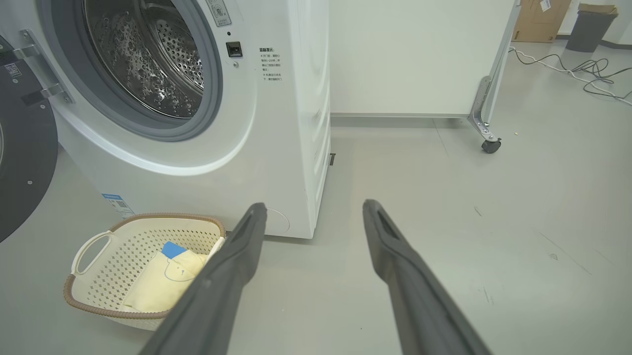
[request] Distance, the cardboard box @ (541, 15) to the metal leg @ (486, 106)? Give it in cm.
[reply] Approximately 210 cm.
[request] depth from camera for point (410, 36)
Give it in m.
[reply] Approximately 0.84 m.
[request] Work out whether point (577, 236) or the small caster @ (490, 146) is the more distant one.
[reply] The small caster @ (490, 146).
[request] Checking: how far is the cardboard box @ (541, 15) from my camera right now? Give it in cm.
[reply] Approximately 207 cm.
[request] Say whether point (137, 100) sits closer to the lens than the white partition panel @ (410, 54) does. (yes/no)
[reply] Yes.
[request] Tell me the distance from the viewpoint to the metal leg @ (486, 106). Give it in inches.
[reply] Approximately 38 in.
